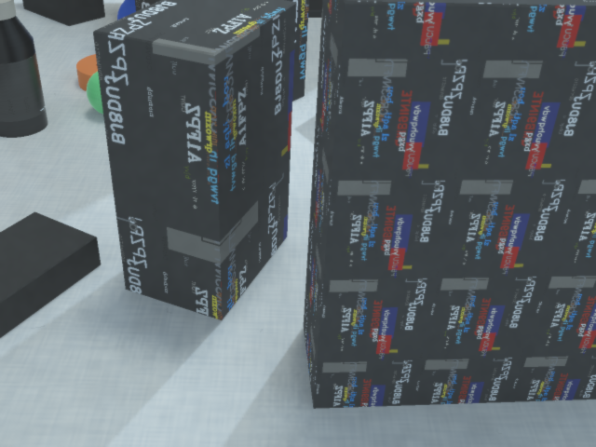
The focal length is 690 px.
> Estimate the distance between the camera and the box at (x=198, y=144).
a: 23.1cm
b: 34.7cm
b: 34.7cm
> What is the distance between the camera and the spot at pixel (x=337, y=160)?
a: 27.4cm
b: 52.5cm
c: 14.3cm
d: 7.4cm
a: 27.4cm
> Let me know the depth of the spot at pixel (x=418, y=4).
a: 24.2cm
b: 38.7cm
a: 24.2cm
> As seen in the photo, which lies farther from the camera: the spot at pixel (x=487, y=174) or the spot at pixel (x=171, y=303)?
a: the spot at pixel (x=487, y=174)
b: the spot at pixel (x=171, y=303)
b: the spot at pixel (x=171, y=303)
